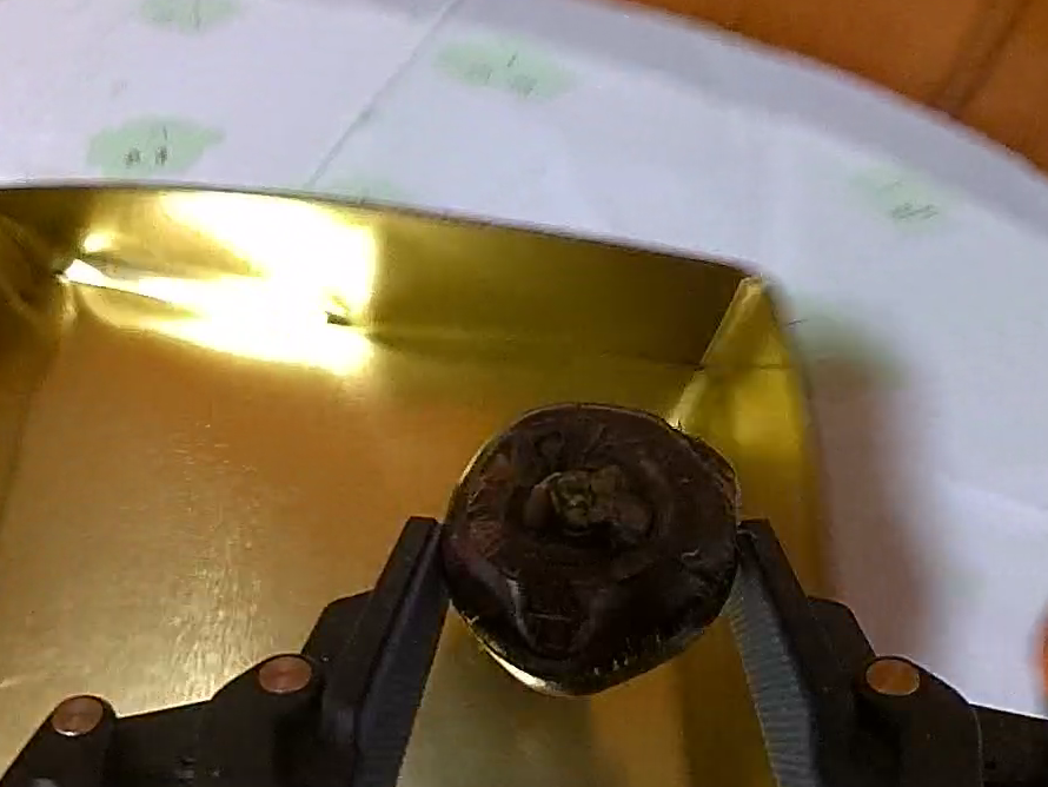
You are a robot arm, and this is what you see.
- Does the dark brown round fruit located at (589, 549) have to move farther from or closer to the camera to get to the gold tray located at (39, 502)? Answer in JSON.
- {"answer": "farther"}
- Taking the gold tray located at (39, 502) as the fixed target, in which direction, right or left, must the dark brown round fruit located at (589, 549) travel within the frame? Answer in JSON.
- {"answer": "left"}
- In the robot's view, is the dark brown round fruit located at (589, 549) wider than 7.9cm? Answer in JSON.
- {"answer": false}
